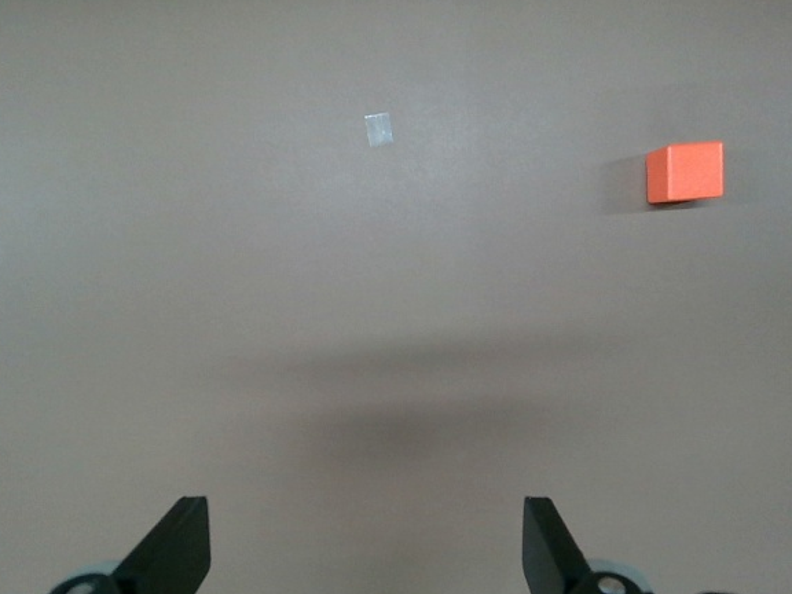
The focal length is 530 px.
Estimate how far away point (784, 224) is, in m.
0.516
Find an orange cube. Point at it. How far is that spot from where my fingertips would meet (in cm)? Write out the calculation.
Where the fingertips would meet: at (368, 508), depth ≈ 16.4 cm
Orange cube: at (686, 171), depth ≈ 47.3 cm
Ahead = object depth - fingertip depth = 47.3 - 16.4 = 30.9 cm
Right of the fingertips ≈ 26.5 cm
Down from the fingertips ≈ -18.4 cm
Total distance = √(ahead² + right² + down²) = √(30.9² + 26.5² + (-18.4)²) = 44.7 cm
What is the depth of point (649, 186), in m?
0.513
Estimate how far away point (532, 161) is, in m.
0.518
